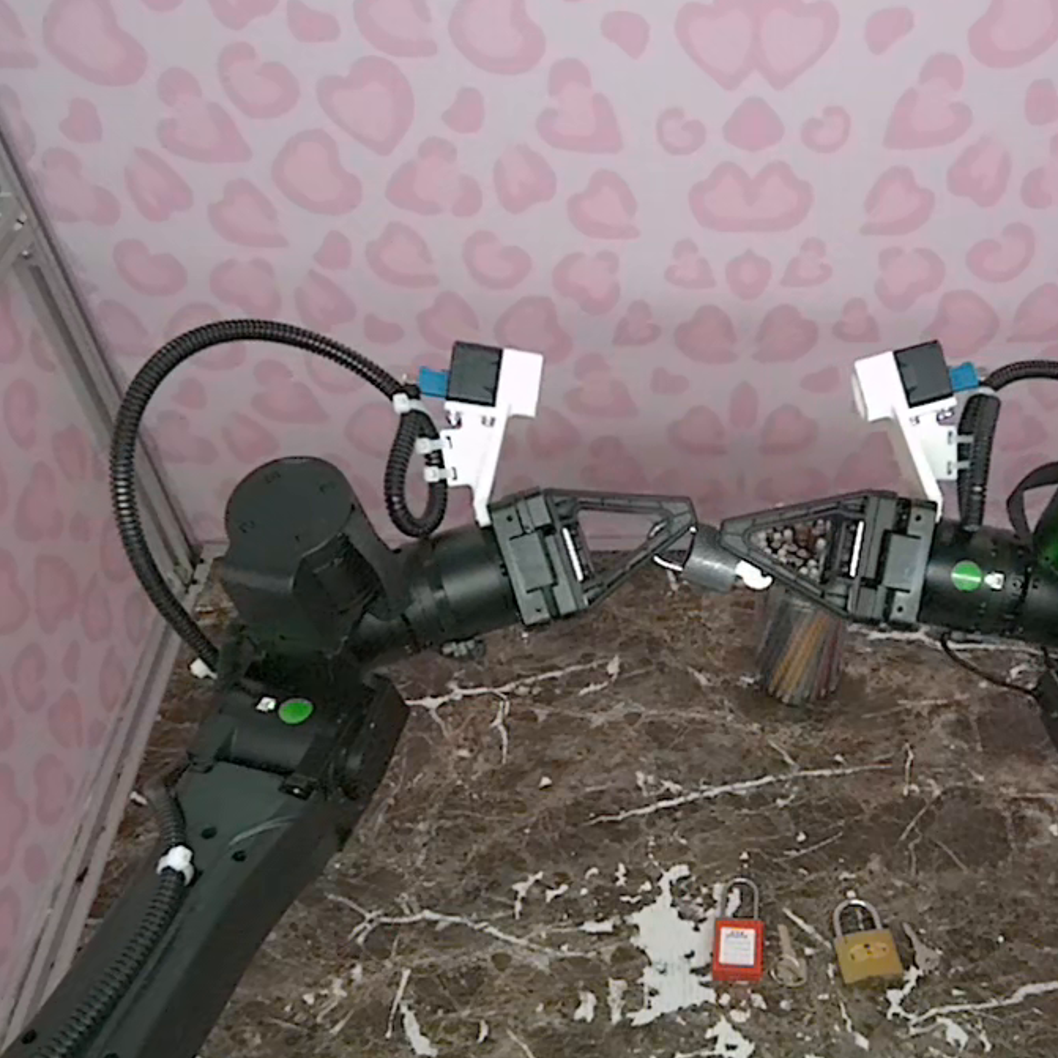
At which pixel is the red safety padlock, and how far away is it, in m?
(741, 949), 0.925 m
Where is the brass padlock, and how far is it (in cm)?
(868, 953), 92.9 cm
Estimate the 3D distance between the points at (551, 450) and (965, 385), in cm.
63.3
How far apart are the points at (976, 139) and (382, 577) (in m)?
0.67
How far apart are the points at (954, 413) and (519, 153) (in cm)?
52.0
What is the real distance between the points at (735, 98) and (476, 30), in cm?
20.2
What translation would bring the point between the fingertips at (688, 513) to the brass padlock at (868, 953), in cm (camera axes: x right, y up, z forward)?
14.3, -31.2, 30.7
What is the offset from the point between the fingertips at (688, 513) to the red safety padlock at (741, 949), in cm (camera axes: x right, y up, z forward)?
4.3, -30.9, 30.3
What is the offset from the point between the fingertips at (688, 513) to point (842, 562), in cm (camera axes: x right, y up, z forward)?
7.8, -2.8, -2.7
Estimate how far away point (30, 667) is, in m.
1.02
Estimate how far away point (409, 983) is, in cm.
92.9
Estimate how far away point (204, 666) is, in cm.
58.1
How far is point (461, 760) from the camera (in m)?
1.06
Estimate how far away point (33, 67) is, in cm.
89.0
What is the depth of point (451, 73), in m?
0.91
